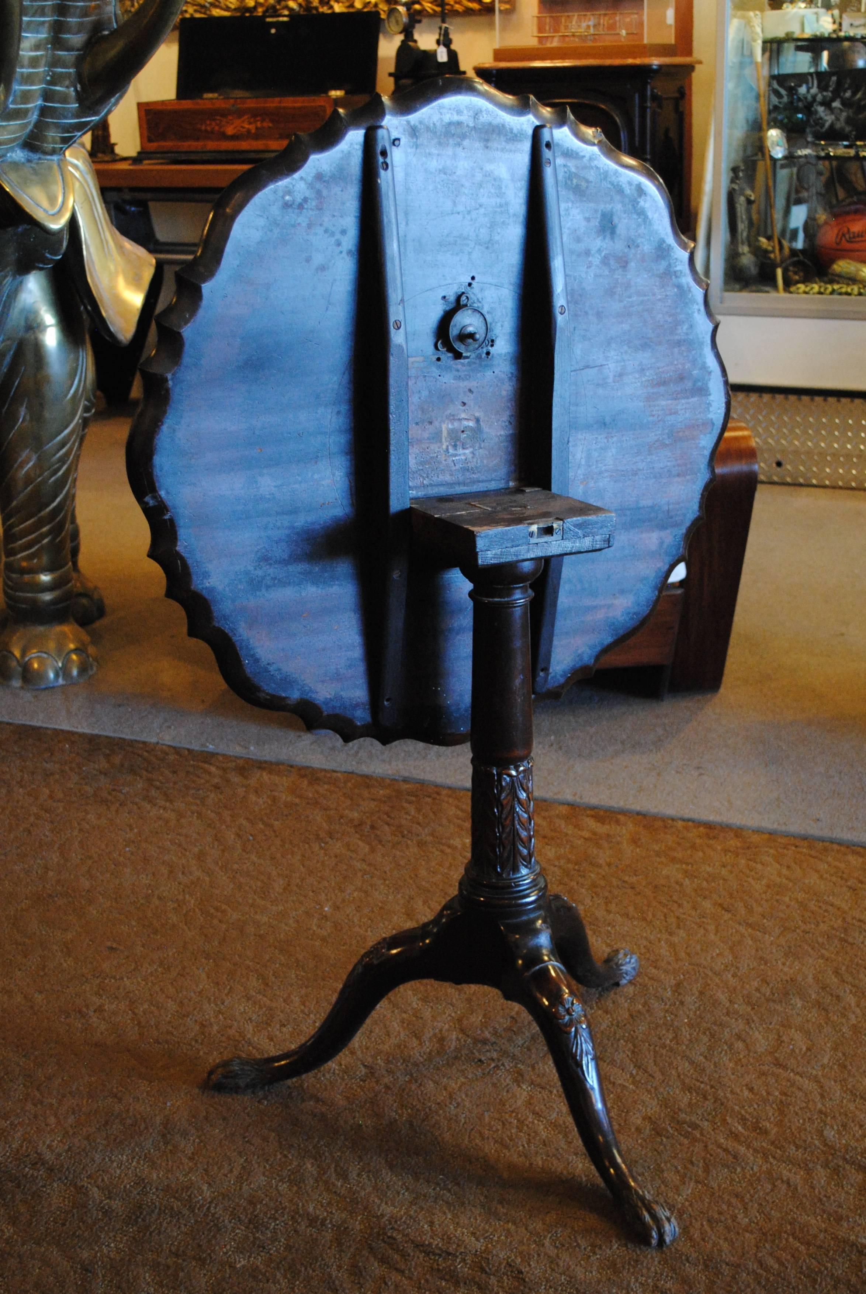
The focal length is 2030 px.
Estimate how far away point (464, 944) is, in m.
2.515
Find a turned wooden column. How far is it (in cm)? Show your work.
Pixel: (502, 739)
Edges: (500, 905), (505, 563)
Span in the image = sqrt((505 - 500)^2 + (905 - 563)^2) = 342 px
Real span ≈ 41.5 cm
Depth = focal length * real span / span in the image = 2030 * 41.5 / 342 = 246.3 cm
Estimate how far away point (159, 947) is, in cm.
291.0
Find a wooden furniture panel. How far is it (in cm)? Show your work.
Pixel: (419, 401)
Edges: (238, 691), (585, 137)
Span in the image = sqrt((585 - 238)^2 + (691 - 137)^2) = 654 px
Real span ≈ 75.2 cm
Depth = focal length * real span / span in the image = 2030 * 75.2 / 654 = 233.4 cm
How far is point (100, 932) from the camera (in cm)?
295.1
